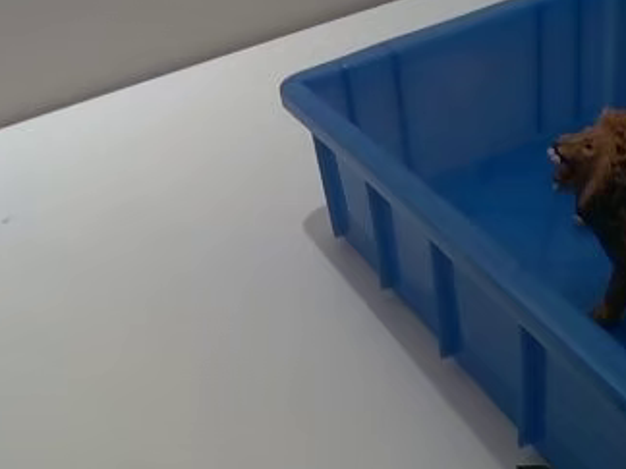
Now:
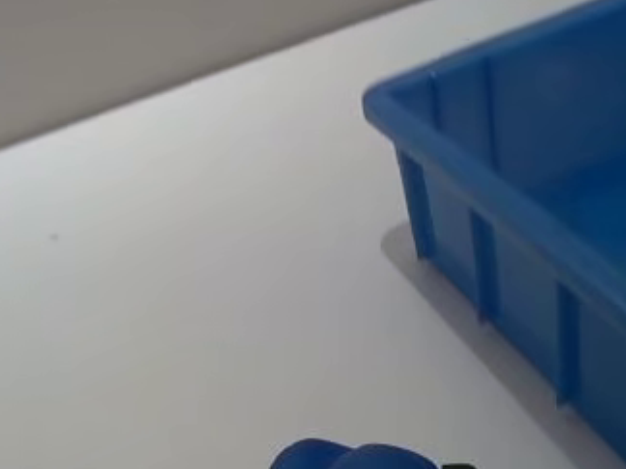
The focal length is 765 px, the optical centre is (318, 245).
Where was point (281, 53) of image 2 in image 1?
[229, 56]
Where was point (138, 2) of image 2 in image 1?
[92, 7]
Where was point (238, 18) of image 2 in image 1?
[189, 23]
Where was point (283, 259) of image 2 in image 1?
[214, 239]
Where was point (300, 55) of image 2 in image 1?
[247, 58]
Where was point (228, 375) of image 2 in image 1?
[157, 338]
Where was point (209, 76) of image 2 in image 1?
[161, 77]
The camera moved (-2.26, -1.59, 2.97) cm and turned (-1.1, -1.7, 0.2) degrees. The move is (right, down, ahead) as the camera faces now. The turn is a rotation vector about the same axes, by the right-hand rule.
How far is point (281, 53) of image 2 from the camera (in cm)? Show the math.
Match in image 1: (229, 56)
Lens distortion: small
Corrected for the turn = (229, 56) rotated by (1.1, 1.7, -0.2) degrees = (251, 41)
Parallax in x = 251 - 281 = -30 px
Pixels from centre = 251 - 318 = -67 px
Depth = (focal length × move right - pixels from centre × move ahead) / parallax = (765 × (-2.26) - (-67) × 2.97) / (-30) = (-1728.9 - (-198.99)) / (-30) = -1529.91 / (-30) = 51.0 cm
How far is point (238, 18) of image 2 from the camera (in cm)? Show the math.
Match in image 1: (189, 23)
Lens distortion: small
Corrected for the turn = (189, 23) rotated by (1.1, 1.7, -0.2) degrees = (211, 8)
Parallax in x = 211 - 238 = -27 px
Pixels from centre = 211 - 318 = -107 px
Depth = (focal length × move right - pixels from centre × move ahead) / parallax = (765 × (-2.26) - (-107) × 2.97) / (-27) = (-1728.9 - (-317.79)) / (-27) = -1411.11 / (-27) = 52.3 cm
